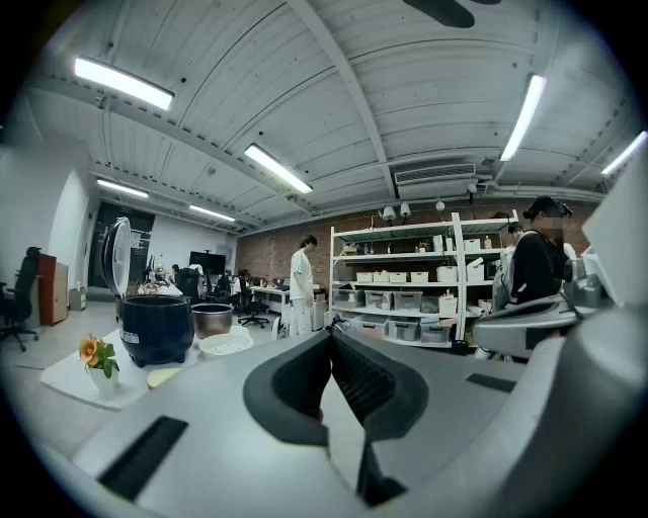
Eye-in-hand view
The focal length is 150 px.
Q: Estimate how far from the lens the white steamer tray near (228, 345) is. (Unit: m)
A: roughly 0.561 m
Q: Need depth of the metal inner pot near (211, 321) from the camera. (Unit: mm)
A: roughly 578 mm
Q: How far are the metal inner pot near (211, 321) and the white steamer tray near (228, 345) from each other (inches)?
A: roughly 5.5 in
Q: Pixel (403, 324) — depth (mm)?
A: roughly 1940 mm
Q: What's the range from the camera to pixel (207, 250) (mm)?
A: roughly 4249 mm
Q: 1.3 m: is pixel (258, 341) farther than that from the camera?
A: yes
